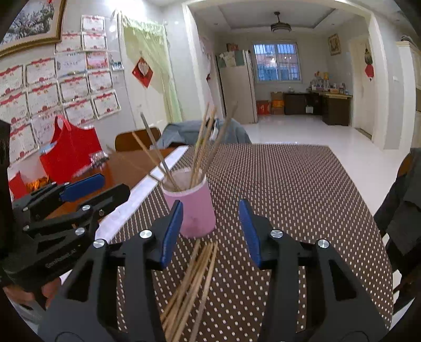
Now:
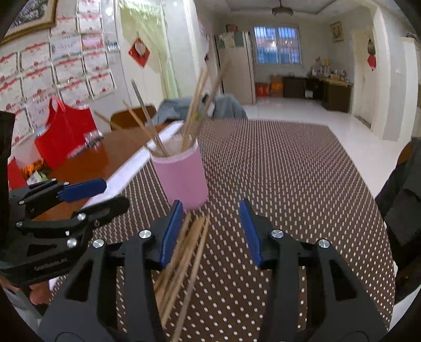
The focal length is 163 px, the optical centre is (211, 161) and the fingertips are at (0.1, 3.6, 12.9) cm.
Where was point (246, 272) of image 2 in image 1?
[252, 292]
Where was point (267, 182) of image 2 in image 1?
[270, 208]
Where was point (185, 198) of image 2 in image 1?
[193, 226]
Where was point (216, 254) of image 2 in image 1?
[224, 277]
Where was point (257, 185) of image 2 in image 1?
[262, 211]
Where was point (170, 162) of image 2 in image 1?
[181, 196]
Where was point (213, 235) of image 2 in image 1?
[221, 260]
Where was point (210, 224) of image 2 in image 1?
[218, 250]
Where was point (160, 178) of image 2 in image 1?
[169, 206]
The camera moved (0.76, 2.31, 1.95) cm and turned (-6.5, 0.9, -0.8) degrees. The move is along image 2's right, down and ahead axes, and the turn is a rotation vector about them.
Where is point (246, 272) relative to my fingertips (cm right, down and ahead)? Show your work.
Match in image 1: (252, 292)
Lens distortion: too large to triangulate
Depth ≈ 17.4 cm
Right of the camera ≈ 4.5 cm
Down from the camera ≈ 14.5 cm
From the fingertips = (right, down, depth) − fingertips = (4.5, 14.5, 17.4) − (0.1, 3.6, 12.9) = (4.4, 10.9, 4.5) cm
Between the fingers? no
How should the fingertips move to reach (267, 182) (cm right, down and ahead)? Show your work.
Match in image 1: (270, 208)
Lens distortion: small
With the camera's turn undone = (270, 208) rotated by (6.5, -0.9, 0.8) degrees = (265, 189)
Disparity in y = 189 − 182 = 7 px, too small to triangulate
Depth ≈ 31.4 cm
Right of the camera ≈ 11.2 cm
Down from the camera ≈ 4.1 cm
From the fingertips = (right, down, depth) − fingertips = (11.2, 4.1, 31.4) − (0.1, 3.6, 12.9) = (11.1, 0.5, 18.5) cm
Between the fingers? no
